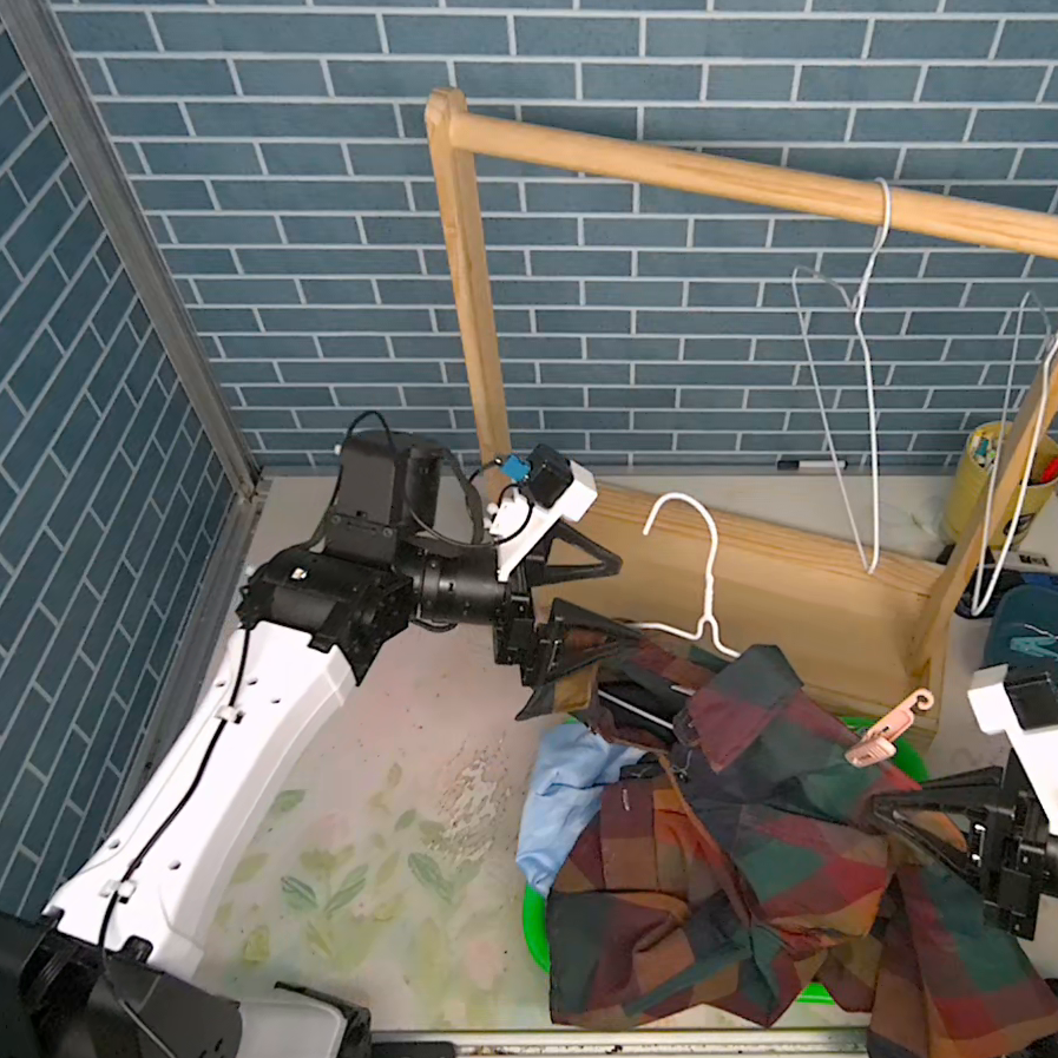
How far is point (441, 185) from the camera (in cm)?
72.6
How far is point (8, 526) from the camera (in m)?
0.79
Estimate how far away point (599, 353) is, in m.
1.12
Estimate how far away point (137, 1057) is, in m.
0.38
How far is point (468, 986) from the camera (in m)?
0.81
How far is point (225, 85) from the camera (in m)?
0.87
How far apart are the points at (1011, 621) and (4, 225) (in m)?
1.12
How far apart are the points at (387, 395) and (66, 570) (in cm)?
44.3
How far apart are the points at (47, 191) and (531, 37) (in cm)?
49.7
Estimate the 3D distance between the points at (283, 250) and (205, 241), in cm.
8.6
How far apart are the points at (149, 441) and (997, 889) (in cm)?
100.3
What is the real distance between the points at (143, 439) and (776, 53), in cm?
82.0
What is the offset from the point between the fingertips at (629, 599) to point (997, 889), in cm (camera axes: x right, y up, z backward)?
20.8, -15.5, 16.3
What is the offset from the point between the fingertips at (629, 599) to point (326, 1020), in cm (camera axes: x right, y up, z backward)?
-22.0, -30.5, 2.4
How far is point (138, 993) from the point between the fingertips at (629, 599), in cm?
38.2
